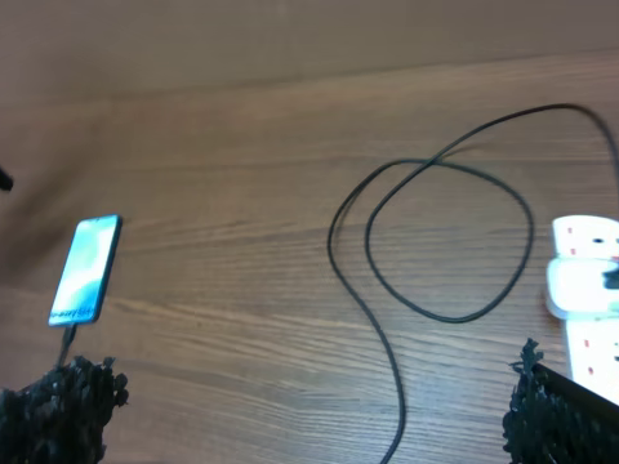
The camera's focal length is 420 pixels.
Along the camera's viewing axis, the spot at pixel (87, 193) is 66 centimetres out.
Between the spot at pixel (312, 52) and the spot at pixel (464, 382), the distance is 48 centimetres.
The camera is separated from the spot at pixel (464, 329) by 41 centimetres.
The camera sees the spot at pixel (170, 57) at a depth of 67 centimetres.
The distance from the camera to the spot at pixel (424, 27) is 54 centimetres.
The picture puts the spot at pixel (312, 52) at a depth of 61 centimetres.
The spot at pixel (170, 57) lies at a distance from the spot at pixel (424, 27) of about 39 centimetres.
